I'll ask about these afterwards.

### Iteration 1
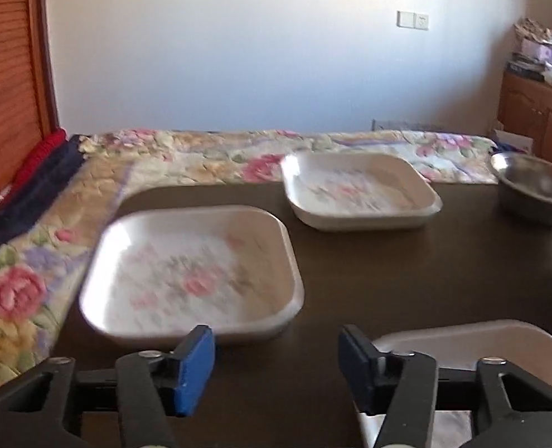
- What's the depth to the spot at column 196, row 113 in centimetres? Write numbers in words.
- two hundred ten centimetres
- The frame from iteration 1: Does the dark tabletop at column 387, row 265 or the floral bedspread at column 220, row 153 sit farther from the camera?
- the floral bedspread
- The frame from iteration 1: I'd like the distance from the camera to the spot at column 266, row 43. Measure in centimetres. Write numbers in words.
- one hundred ninety-five centimetres

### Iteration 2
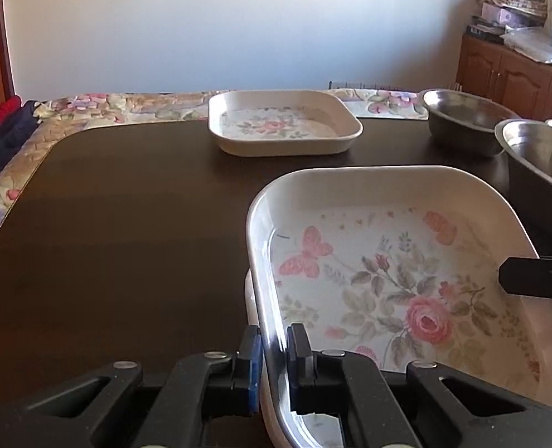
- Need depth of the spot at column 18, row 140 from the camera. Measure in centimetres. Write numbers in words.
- ninety-four centimetres
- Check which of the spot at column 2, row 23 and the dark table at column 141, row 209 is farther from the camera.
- the spot at column 2, row 23
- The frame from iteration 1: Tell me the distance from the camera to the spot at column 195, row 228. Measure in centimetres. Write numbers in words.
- thirty-six centimetres
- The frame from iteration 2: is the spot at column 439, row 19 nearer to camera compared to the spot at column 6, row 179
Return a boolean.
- false

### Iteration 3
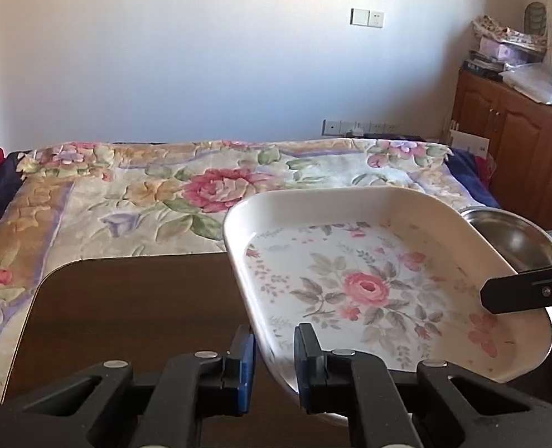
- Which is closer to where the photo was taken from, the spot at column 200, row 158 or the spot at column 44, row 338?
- the spot at column 44, row 338
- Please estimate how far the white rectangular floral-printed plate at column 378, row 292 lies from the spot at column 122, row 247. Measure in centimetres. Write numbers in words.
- seventy-four centimetres
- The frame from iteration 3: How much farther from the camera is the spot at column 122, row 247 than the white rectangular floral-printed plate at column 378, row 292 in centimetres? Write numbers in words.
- sixty-four centimetres
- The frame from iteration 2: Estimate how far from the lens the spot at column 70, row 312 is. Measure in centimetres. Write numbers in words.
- twenty-two centimetres
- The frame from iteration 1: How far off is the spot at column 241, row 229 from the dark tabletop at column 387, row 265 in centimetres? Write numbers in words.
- thirteen centimetres
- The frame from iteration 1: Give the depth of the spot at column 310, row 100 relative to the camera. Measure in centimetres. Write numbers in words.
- two hundred ten centimetres
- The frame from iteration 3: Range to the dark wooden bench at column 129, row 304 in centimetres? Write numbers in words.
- thirty-four centimetres
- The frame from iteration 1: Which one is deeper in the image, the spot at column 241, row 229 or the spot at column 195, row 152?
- the spot at column 195, row 152
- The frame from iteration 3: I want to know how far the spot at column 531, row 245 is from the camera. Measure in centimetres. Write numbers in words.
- forty centimetres
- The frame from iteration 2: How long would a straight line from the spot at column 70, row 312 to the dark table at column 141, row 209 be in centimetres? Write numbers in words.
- eleven centimetres
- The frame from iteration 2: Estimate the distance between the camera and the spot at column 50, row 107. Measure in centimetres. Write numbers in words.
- one hundred eighteen centimetres
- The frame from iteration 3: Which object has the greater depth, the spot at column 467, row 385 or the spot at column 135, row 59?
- the spot at column 135, row 59
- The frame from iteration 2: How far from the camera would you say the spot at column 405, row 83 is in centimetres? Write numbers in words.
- two hundred twenty centimetres
